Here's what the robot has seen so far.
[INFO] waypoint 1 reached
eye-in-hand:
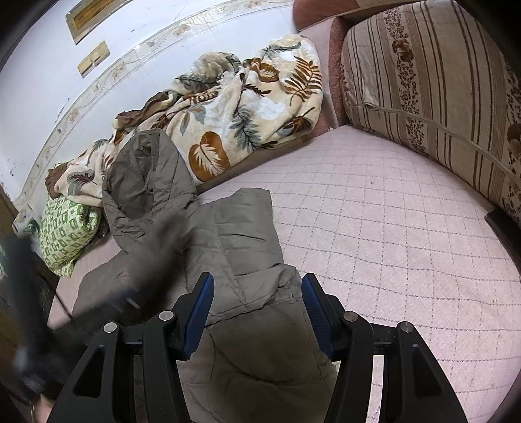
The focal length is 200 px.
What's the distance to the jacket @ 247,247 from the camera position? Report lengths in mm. Around 245 millimetres.
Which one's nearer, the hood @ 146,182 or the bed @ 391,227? the bed
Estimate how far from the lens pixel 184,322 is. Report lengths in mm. Looks like 73 millimetres.
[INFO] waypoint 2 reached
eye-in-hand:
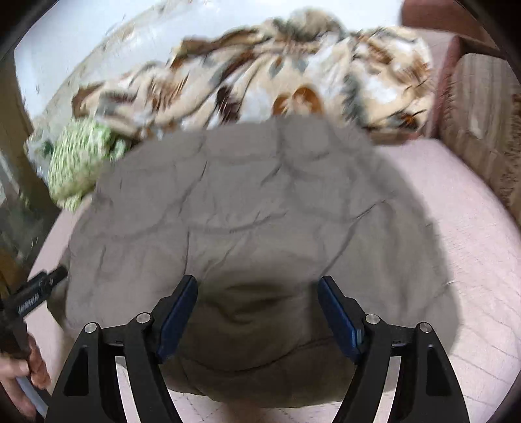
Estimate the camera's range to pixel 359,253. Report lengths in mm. 130 millimetres, roughly.
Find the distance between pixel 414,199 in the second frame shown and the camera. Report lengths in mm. 149 millimetres, roughly.
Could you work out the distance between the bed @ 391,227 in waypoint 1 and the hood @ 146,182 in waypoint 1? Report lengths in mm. roughly 544 millimetres
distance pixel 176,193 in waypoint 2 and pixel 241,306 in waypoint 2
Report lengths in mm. Just about 132 millimetres.
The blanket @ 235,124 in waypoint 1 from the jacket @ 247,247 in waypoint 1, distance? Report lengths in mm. It comes to 332 millimetres.
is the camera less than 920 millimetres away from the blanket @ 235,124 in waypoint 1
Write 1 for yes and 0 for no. 1
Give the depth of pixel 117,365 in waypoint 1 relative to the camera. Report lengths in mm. 44 millimetres, roughly.
